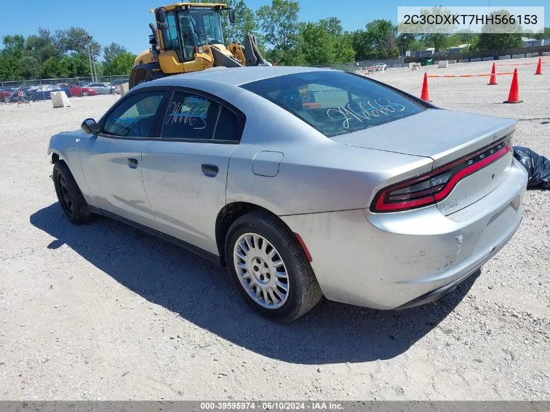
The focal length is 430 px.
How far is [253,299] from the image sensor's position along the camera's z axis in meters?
3.05

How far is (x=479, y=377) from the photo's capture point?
7.68 ft

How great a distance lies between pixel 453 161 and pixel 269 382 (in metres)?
1.61

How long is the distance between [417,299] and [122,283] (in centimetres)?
248

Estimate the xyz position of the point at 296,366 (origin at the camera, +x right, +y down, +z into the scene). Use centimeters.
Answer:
(13, 96, 257)

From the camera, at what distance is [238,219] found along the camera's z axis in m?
2.88

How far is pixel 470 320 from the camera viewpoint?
9.22 ft

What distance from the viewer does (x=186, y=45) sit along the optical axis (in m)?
14.3

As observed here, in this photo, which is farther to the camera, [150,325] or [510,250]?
[510,250]

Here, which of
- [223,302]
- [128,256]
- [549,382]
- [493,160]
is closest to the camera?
[549,382]

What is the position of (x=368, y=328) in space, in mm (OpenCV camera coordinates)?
(621, 810, 2848)

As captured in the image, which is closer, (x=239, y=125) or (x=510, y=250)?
(x=239, y=125)

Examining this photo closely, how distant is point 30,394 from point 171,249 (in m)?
1.92

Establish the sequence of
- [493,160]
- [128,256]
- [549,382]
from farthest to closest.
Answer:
1. [128,256]
2. [493,160]
3. [549,382]

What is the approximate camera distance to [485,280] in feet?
10.6

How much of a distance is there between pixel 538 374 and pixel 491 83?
749 inches

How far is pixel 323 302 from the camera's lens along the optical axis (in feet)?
10.4

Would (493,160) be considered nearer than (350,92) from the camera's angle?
Yes

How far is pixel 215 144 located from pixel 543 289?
2.56 meters

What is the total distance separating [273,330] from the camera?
2.92 metres

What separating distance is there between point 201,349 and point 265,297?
54 centimetres

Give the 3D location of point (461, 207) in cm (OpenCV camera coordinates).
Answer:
(105, 1, 243)

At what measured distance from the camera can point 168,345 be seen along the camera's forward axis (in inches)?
112
